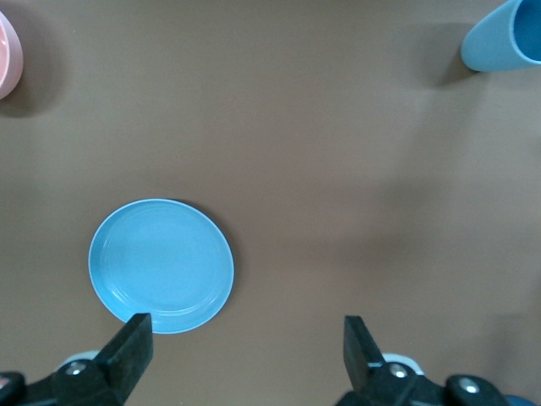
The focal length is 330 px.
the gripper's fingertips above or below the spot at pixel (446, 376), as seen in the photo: above
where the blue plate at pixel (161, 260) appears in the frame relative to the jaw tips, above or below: above
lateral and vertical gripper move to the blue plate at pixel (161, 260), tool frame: left by 146 mm; down by 55 mm
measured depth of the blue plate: 467 mm
